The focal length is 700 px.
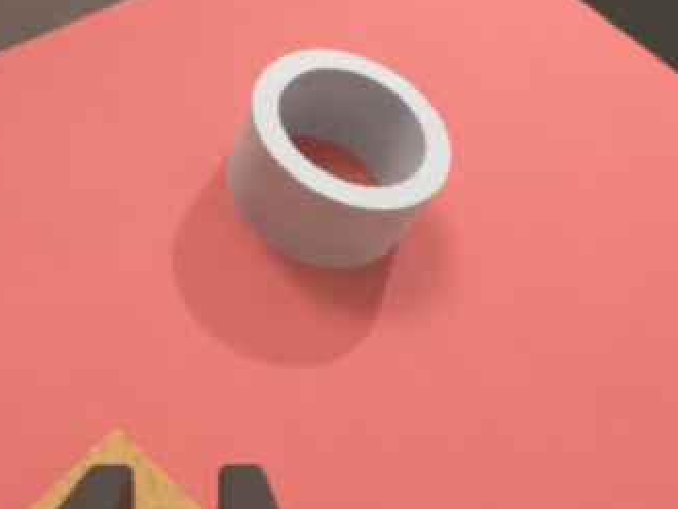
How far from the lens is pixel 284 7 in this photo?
46.0 centimetres

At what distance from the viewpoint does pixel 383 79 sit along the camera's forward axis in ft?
1.224

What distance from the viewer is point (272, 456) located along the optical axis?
28.5 centimetres

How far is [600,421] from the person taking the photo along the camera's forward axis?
1.193 feet

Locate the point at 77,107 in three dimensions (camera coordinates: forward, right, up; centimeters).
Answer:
(35.0, -13.6, 7.6)

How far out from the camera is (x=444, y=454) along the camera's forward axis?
318mm

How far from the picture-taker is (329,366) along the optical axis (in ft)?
1.053

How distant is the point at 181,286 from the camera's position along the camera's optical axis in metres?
0.314

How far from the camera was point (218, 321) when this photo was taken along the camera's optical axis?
31.1 centimetres

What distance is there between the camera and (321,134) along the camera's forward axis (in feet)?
1.319
